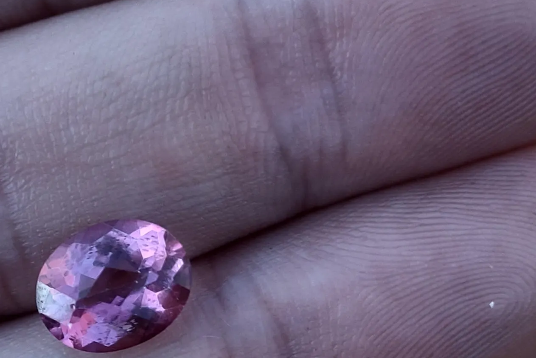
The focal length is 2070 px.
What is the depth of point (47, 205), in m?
0.154
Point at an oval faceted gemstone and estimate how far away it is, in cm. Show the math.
Pixel: (114, 285)
Edges: (41, 316), (186, 257)
Apparent span = √((186 − 41)² + (316 − 257)²) = 157 px
Actual span ≈ 1.1 cm
Distance from the camera = focal length × actual span ÷ apparent span = 2070 × 1.1 ÷ 157 = 14.5 cm
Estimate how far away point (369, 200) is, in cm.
15.3
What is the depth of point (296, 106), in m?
0.152
